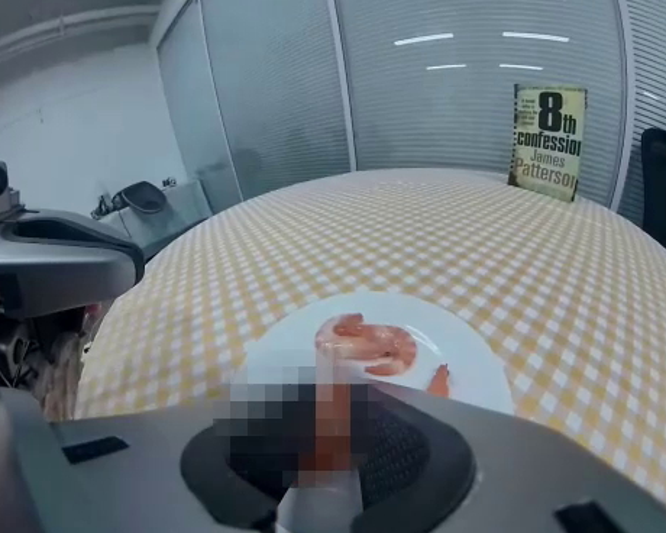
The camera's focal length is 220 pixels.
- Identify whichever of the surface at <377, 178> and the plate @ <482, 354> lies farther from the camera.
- The surface at <377, 178>.
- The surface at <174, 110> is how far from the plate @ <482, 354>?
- The distance is about 2792 mm.
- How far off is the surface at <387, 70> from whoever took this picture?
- Maybe 678 mm.
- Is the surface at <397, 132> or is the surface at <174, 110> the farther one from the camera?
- The surface at <174, 110> is farther.
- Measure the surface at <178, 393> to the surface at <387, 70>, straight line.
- About 1069 mm.
